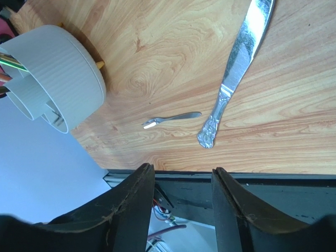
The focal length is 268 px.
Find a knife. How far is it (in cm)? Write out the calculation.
Position in the image: (238, 55)
Edge pixels: (226, 61), (247, 70)
Size in the image = √((247 - 226)² + (70 - 61)²) = 23 px
Physical size ≈ 2.0 cm
Distance = focal length × physical size / size in the image = 268 × 2.0 / 23 = 23.3 cm
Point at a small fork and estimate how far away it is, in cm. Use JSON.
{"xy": [169, 118], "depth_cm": 37.7}
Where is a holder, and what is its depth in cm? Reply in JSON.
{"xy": [55, 74], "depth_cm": 34.3}
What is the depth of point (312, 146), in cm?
24.7
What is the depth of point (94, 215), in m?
0.07
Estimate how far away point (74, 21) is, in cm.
37.5
